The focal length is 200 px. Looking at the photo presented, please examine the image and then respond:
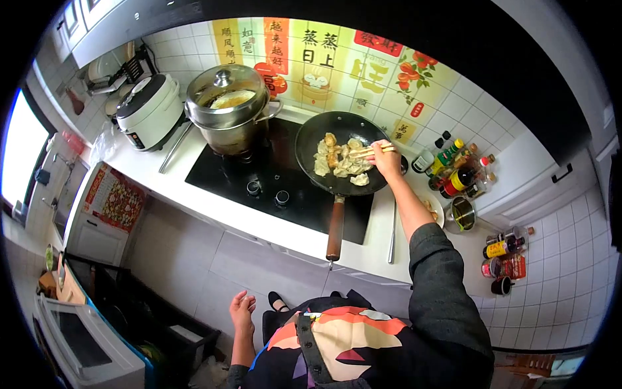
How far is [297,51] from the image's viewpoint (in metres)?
0.562

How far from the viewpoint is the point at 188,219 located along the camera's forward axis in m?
1.211

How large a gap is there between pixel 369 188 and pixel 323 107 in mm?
386

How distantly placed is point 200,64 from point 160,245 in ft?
4.126

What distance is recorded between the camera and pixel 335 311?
1.086ft

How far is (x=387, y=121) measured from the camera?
725mm

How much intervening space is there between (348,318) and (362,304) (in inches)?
9.22

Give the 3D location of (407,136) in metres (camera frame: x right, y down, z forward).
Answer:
(0.390, -0.239, 0.738)

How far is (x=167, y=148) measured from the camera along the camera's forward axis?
2.422 ft

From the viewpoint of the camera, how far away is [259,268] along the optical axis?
1.213 m

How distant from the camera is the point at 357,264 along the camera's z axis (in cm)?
61.5

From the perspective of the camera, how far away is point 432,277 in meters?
0.273

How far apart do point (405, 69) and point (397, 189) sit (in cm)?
39.2

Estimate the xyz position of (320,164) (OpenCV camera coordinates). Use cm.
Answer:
(3.1, -9.7, 65.4)

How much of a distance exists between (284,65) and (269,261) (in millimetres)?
1083

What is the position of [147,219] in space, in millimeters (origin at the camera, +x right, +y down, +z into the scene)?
(-1284, 186, 1204)

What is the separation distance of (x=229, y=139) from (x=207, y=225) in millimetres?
911

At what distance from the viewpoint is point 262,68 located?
2.187 feet
